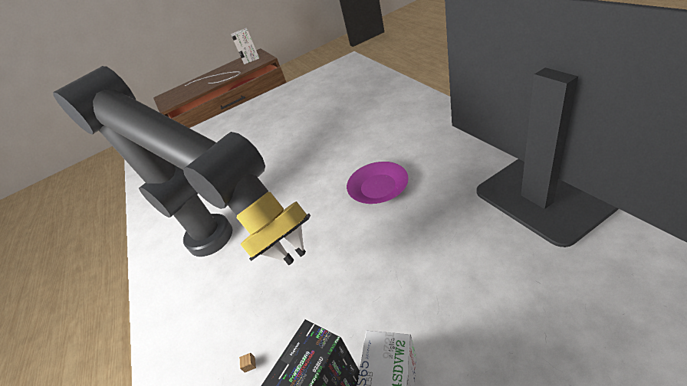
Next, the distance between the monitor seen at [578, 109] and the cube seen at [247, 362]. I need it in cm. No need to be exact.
They're about 68 cm apart.

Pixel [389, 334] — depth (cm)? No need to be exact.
Looks like 54 cm.

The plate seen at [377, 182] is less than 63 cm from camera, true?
no

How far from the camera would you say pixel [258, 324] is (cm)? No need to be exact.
69 cm from the camera.

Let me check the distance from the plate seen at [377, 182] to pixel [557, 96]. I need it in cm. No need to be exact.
Around 44 cm, point to point.

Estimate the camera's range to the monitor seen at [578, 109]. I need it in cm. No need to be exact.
I'd say 57 cm.

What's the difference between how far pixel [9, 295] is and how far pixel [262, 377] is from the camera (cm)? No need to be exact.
Close to 145 cm.

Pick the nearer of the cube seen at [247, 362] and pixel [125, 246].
The cube seen at [247, 362] is closer to the camera.

